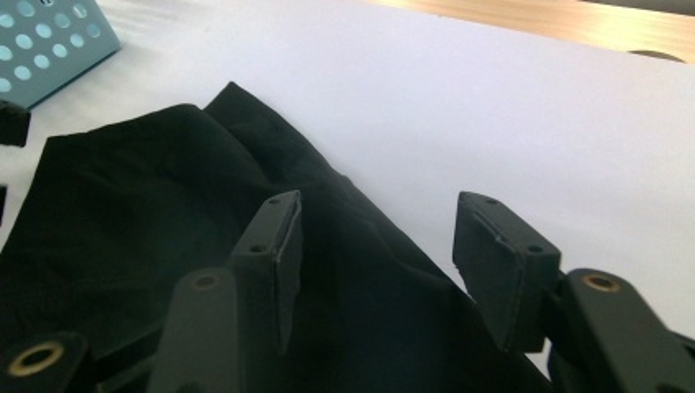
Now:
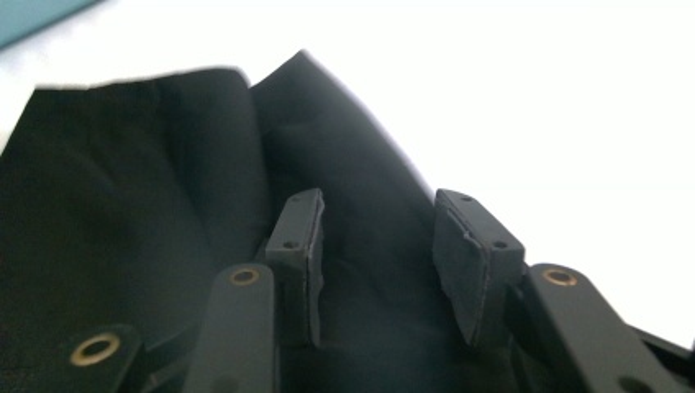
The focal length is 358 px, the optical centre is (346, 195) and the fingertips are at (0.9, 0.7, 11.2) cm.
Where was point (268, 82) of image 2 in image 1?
[214, 105]
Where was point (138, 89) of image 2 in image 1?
[125, 126]
